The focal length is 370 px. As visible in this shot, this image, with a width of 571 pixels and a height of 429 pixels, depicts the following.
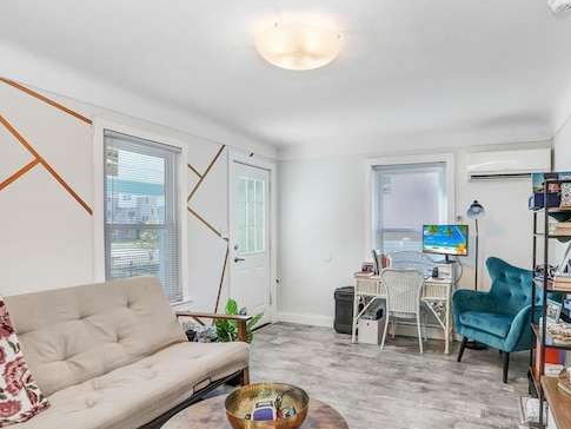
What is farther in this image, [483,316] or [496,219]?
[496,219]

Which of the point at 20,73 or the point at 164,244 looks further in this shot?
the point at 164,244

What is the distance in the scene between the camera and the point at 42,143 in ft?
8.34

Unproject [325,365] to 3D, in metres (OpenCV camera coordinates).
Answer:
(0.38, 1.40, 3.37)

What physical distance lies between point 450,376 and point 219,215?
2693 mm

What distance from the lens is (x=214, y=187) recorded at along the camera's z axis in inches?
155

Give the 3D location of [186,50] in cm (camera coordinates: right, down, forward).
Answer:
(-58, -98, 232)

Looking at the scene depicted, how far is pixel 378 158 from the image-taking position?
4.44 meters

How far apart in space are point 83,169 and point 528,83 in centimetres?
327

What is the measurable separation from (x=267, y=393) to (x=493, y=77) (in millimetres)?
2524

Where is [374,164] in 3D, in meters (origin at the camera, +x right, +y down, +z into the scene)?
(1.10, -0.61, 4.46)

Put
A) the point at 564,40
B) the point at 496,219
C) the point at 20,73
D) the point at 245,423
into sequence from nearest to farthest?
1. the point at 245,423
2. the point at 564,40
3. the point at 20,73
4. the point at 496,219

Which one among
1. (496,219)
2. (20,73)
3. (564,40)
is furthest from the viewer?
(496,219)

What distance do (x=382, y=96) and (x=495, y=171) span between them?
166 centimetres

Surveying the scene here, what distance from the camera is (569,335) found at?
2046mm

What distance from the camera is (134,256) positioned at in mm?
3172

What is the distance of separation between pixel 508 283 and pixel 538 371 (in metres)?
1.14

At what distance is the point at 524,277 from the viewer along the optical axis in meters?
3.14

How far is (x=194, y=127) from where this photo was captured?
3.70m

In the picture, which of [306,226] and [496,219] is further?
[306,226]

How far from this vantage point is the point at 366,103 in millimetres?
3182

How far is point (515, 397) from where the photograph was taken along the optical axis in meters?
2.59

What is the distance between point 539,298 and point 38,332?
3.50 m
